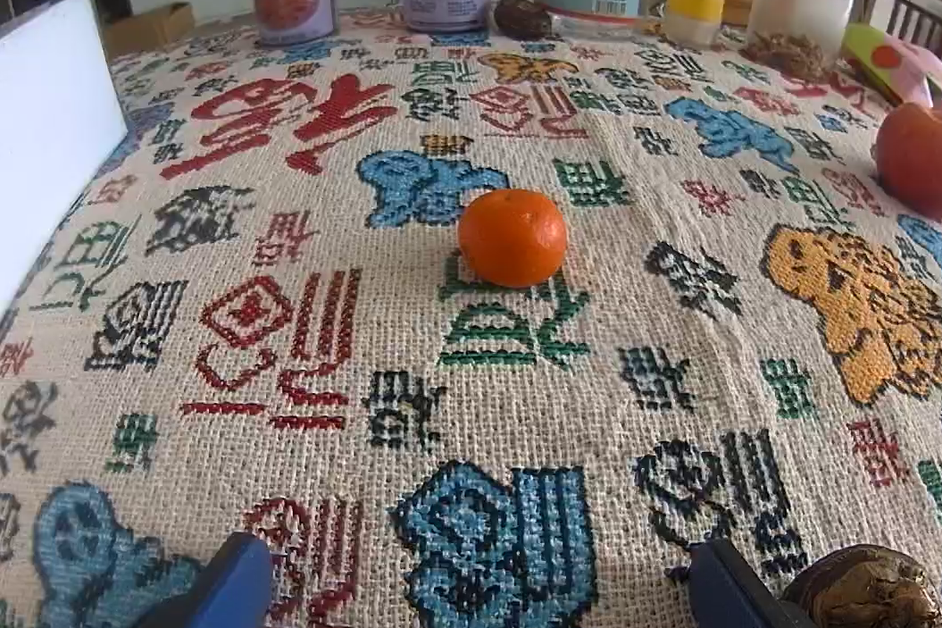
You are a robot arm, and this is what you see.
To move the red apple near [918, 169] farther from the frame's centre, would a left or right pan of the camera help?
a. right
b. left

b

If a laser pointer held at the small orange near [511, 233] put its dot on the red apple, in which direction across the image was it shining, right or left?
a. left
b. right

b

If someone viewed this photo upside down, would the brown wrinkled fruit near [521, 20] look lower than the red apple to them?
a. no
b. yes

b

